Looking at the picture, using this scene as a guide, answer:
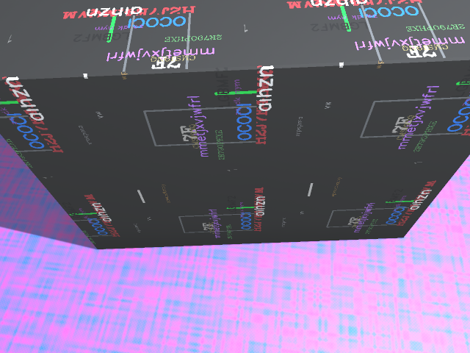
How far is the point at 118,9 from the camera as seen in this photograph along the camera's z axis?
16.2cm

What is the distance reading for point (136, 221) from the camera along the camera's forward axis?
0.240 meters

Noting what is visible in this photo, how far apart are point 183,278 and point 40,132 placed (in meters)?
0.137

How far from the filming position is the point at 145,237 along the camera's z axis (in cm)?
25.9

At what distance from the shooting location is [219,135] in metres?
0.172

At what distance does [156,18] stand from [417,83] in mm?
106

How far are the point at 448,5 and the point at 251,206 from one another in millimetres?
135

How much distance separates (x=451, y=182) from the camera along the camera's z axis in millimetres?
295

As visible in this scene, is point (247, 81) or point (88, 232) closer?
point (247, 81)

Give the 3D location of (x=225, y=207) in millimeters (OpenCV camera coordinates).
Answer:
(-5, 18, 227)

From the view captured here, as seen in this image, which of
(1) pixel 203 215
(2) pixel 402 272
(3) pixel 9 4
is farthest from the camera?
(2) pixel 402 272

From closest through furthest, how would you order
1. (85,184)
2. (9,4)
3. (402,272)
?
1. (9,4)
2. (85,184)
3. (402,272)

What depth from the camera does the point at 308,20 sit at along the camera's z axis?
0.506ft

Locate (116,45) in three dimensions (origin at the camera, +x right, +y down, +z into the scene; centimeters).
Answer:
(-4.6, -5.0, 15.0)

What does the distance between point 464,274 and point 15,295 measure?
0.977 ft

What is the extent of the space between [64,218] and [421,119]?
9.70 inches

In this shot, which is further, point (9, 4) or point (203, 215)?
point (203, 215)

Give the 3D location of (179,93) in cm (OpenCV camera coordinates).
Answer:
(-2.1, -3.2, 15.0)

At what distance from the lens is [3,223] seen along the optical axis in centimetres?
28.9

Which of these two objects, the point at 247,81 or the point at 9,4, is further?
the point at 9,4

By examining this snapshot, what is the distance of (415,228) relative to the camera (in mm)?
276

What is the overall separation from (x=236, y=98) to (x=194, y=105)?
0.056ft

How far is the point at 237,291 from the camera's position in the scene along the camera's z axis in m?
0.256
